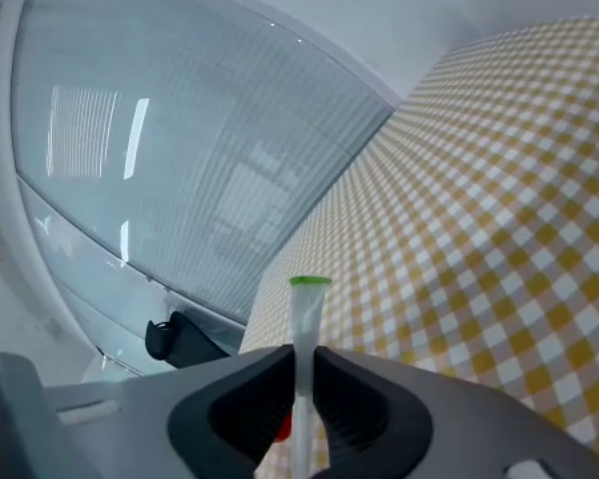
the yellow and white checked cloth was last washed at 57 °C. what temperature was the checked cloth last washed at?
57 °C
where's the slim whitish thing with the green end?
it's in the gripper, between the two black fingers.
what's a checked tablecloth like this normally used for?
it's used to cover and protect a table.
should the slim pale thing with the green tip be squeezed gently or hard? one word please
gently
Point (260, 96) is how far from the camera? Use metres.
Estimated at 0.421 m.
